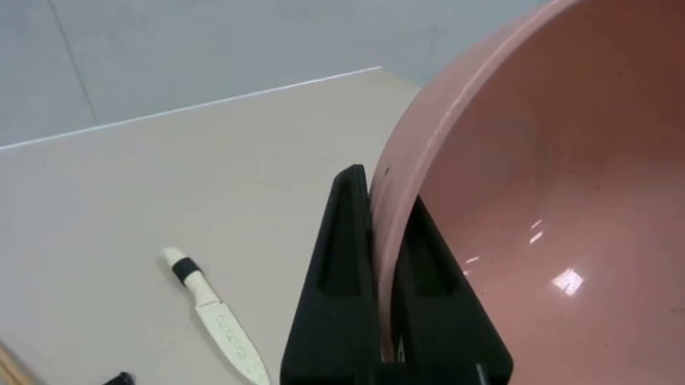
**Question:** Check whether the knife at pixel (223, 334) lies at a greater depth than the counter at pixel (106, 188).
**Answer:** No.

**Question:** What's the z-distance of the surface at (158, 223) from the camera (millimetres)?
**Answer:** 520

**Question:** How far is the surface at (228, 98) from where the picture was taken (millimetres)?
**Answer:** 811

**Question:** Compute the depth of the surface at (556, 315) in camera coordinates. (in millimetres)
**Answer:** 153

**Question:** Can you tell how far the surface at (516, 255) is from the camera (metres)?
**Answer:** 0.157

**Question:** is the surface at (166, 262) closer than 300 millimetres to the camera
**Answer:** No.

